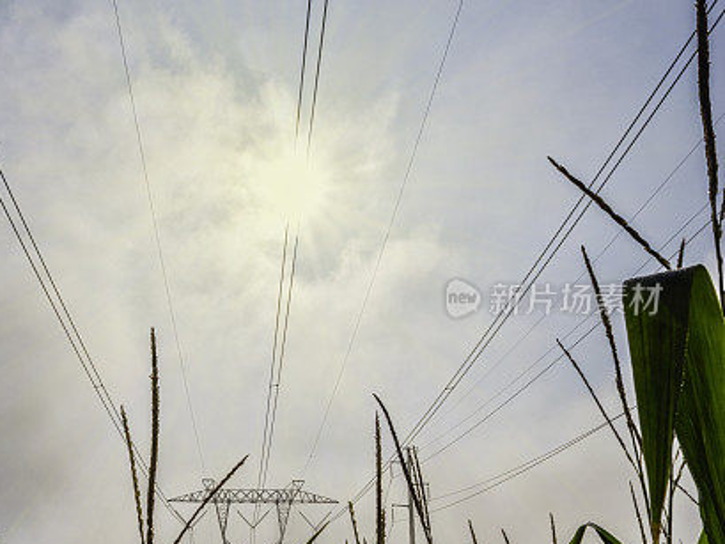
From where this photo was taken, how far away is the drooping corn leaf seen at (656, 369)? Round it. 98 cm
